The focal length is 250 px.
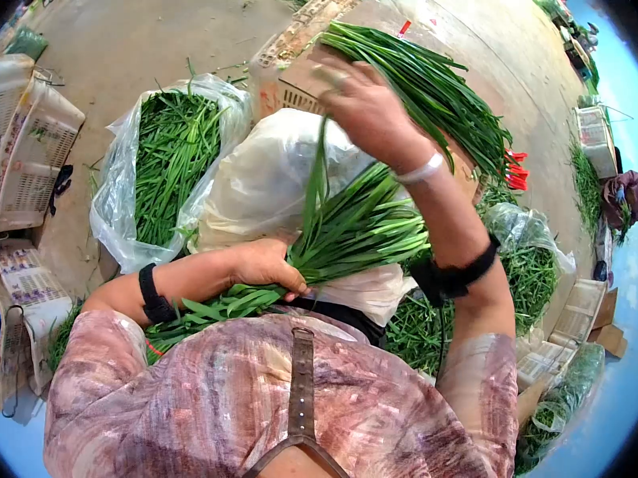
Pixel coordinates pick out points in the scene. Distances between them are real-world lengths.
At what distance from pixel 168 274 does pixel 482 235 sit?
1.160ft

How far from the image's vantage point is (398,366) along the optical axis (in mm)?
217

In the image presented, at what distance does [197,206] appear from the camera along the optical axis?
1.586 feet

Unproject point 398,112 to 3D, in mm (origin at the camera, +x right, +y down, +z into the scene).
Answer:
(86, -135, 227)

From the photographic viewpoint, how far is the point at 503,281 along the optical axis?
0.205 metres

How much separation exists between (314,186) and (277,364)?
19.4cm

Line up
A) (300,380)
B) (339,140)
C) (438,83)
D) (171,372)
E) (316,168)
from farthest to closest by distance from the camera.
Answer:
(438,83) → (339,140) → (316,168) → (300,380) → (171,372)

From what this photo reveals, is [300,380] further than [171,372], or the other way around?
[300,380]

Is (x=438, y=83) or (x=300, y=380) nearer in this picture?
(x=300, y=380)

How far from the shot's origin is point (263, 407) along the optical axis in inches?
6.00

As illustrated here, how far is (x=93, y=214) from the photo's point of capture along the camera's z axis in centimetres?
37.6

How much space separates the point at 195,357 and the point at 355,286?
0.805 feet

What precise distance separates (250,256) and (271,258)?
0.081 ft

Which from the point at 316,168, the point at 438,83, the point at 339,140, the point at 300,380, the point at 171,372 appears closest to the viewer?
the point at 171,372

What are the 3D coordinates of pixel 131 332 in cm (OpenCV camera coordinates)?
(-19.1, 9.6, 18.2)

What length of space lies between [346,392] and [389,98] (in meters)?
0.288

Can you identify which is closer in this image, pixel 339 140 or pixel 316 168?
pixel 316 168

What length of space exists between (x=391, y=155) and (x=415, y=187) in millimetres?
40

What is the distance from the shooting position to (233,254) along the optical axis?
0.269m

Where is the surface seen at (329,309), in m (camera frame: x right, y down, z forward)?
(0.017, 0.111, 0.374)

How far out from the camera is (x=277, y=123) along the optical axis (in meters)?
0.326

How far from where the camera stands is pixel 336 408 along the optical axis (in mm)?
170

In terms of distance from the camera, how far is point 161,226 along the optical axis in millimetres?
546
